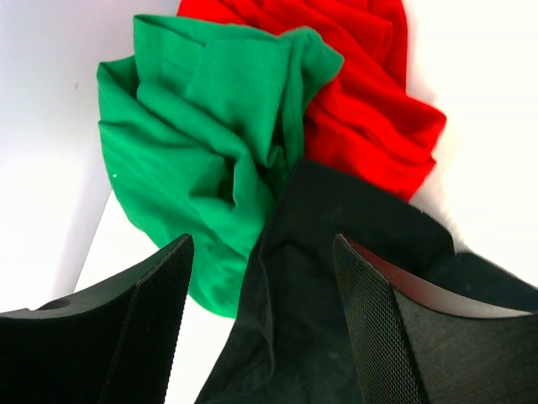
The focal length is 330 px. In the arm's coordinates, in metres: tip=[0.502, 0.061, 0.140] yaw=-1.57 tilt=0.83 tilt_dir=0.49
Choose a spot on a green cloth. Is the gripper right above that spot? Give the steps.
Green cloth: at (200, 125)
Spot straight below the gripper: (313, 216)
Gap right in the image ≈ -0.076 m
Gap up in the image ≈ 0.057 m
Image right, in the arm's axes = (cos(yaw), sin(yaw)) = (cos(-1.57), sin(-1.57)) = (0.001, -1.000)
Image up, in the arm's axes = (-sin(yaw), cos(yaw)) = (1.000, 0.001)
Move = gap right × image right + gap up × image up = -0.076 × (0.001, -1.000) + 0.057 × (1.000, 0.001) = (0.057, 0.076) m
Target = tip + move = (0.502, 0.061) + (0.057, 0.076) = (0.559, 0.137) m
Length of the move = √(0.057² + 0.076²) = 0.095 m
Lined up (within 0.02 m)? 0.095 ≥ 0.02, so no
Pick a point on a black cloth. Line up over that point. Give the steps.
Black cloth: at (287, 353)
Spot straight below the gripper: (313, 216)
Gap right in the image ≈ -0.041 m
Gap up in the image ≈ -0.143 m
Image right, in the arm's axes = (cos(yaw), sin(yaw)) = (cos(-1.57), sin(-1.57)) = (0.001, -1.000)
Image up, in the arm's axes = (-sin(yaw), cos(yaw)) = (1.000, 0.001)
Move = gap right × image right + gap up × image up = -0.041 × (0.001, -1.000) + (-0.143) × (1.000, 0.001) = (-0.143, 0.041) m
Target = tip + move = (0.502, 0.061) + (-0.143, 0.041) = (0.359, 0.102) m
Length of the move = √((-0.143)² + 0.041²) = 0.149 m
Lined up before moving (within 0.02 m)? 0.149 ≥ 0.02, so no
